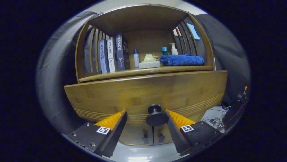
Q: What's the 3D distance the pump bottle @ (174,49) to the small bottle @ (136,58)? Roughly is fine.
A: 26 centimeters.
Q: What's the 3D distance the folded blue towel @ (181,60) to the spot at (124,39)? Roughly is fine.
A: 38 centimeters.
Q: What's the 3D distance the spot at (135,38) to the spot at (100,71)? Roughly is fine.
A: 38 centimeters.
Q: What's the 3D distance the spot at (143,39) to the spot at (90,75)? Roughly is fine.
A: 47 centimeters.
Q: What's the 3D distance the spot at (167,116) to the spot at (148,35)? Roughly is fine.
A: 61 centimeters.
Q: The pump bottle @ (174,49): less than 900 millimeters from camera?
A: Yes.
